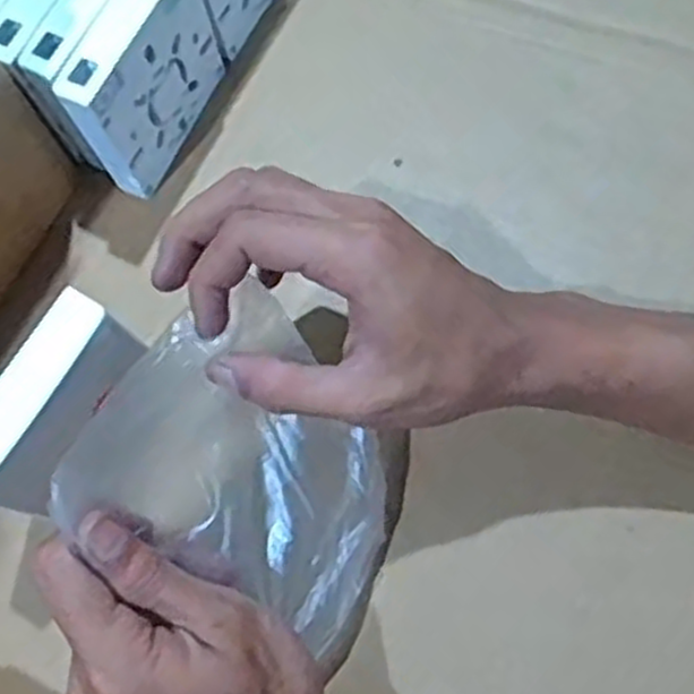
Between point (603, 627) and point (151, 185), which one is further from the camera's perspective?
point (151, 185)

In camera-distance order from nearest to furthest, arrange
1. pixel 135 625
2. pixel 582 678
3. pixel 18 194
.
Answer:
pixel 135 625
pixel 582 678
pixel 18 194

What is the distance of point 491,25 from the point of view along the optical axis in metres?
0.474

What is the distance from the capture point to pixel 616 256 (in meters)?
0.424

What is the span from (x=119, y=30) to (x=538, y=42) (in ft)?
0.719

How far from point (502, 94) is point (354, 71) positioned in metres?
0.079

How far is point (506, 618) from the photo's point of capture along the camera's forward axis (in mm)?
383

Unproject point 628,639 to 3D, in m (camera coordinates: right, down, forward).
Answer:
(0.120, 0.124, 0.376)

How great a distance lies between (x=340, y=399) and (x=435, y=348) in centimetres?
3.9

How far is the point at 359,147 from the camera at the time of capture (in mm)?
454

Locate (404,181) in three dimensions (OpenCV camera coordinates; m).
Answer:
(0.030, -0.085, 0.451)

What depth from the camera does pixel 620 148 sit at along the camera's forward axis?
17.52 inches

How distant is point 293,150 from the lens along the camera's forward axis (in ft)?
1.473

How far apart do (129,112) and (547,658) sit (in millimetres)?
306

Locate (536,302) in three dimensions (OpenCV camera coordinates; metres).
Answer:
(0.074, -0.017, 0.343)

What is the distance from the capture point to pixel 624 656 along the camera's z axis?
375mm

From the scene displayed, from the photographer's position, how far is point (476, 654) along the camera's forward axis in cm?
38.0

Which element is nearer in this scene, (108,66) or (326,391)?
(326,391)

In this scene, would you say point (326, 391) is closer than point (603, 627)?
Yes

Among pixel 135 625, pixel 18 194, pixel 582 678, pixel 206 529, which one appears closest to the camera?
pixel 135 625

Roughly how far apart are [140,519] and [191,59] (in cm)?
23.4

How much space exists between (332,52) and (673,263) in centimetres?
20.9

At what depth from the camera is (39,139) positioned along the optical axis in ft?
1.385
